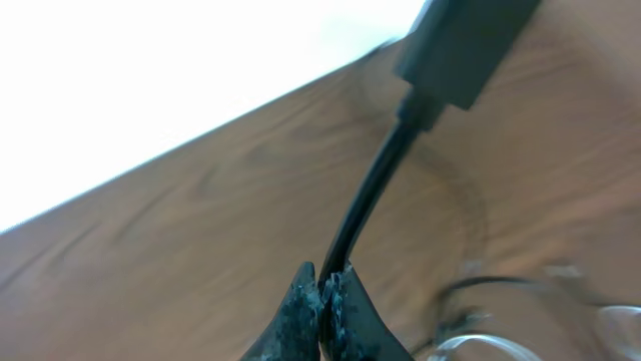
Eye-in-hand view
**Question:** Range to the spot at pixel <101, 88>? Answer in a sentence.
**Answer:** I'd say 383 mm.

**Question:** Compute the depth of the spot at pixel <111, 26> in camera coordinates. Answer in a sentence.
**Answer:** I'd say 332 mm.

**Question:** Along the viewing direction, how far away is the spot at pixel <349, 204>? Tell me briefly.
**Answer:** Somewhere near 414 mm.

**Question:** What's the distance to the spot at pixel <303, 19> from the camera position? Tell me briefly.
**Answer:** Looks like 412 mm.

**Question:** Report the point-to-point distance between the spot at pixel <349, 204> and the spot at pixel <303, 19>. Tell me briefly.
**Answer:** About 241 mm, straight-line.

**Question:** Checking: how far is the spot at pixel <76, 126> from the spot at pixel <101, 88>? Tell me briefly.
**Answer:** Roughly 71 mm.

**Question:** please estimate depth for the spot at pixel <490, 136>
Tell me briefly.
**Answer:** 410 mm from the camera.

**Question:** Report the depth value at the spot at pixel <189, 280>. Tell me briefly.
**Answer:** Estimated at 417 mm.

